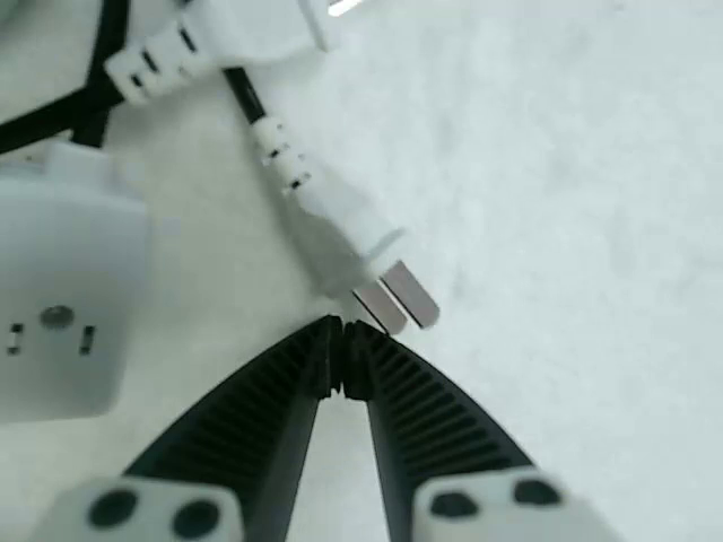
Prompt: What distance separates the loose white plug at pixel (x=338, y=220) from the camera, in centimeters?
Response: I'd say 10.3 centimeters.

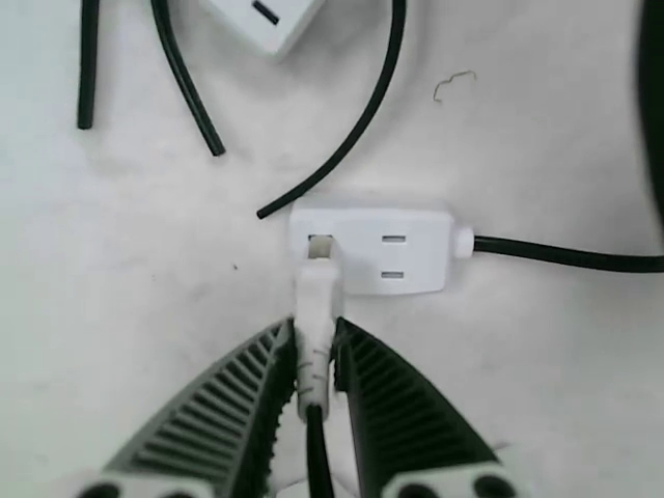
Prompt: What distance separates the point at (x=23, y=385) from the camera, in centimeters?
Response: I'd say 17.9 centimeters.

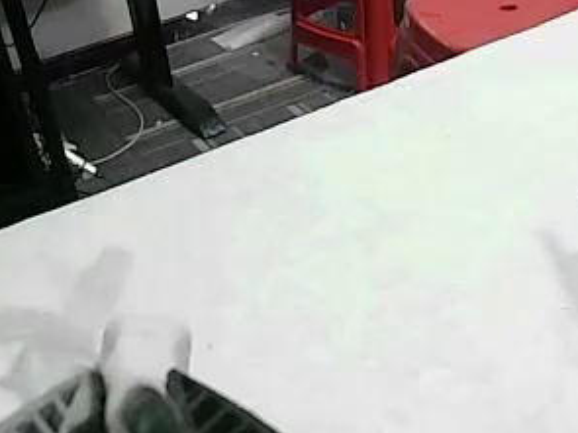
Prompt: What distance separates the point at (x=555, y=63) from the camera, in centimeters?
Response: I'd say 53.3 centimeters.

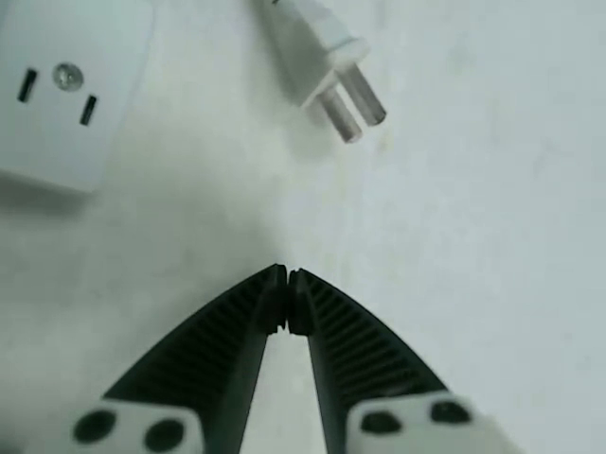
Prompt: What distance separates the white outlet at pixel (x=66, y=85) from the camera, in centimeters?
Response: I'd say 9.4 centimeters.

